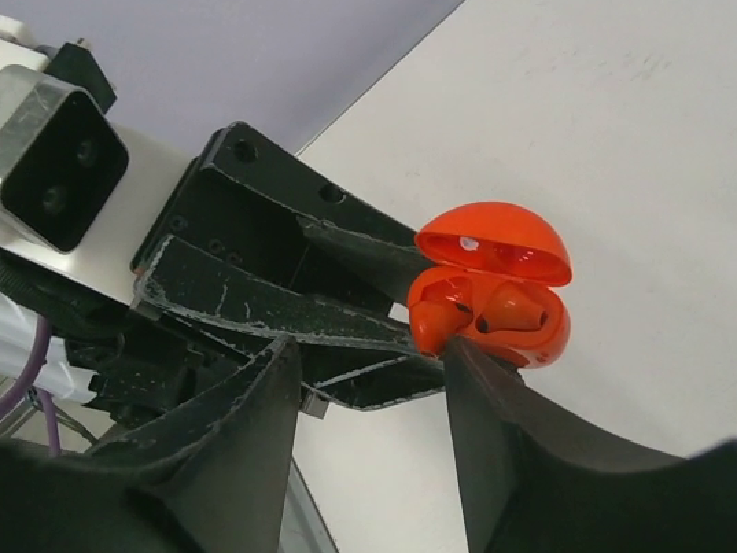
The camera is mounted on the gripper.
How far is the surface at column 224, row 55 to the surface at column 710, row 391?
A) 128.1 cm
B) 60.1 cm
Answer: B
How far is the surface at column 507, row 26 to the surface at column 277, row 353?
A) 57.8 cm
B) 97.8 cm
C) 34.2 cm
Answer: A
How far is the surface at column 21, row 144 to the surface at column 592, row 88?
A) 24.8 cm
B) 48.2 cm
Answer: B
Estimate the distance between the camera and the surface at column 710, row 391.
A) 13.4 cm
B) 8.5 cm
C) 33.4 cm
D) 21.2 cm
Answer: C
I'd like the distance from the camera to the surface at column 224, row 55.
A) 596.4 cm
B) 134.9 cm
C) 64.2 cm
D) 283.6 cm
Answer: C
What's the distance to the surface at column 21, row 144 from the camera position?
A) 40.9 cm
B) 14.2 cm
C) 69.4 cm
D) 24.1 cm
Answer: B
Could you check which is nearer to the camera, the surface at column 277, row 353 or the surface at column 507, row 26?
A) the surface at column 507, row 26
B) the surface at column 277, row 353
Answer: B
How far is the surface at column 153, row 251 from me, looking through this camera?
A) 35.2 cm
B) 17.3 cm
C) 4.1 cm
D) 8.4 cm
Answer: B
